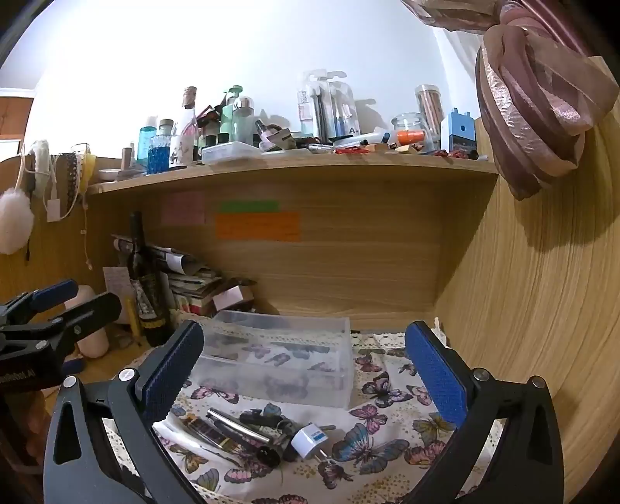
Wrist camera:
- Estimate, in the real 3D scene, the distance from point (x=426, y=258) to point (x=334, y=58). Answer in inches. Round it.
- 21 inches
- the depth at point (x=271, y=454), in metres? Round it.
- 0.20 metres
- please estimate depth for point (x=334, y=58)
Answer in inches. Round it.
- 17 inches
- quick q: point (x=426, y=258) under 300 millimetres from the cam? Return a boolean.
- false
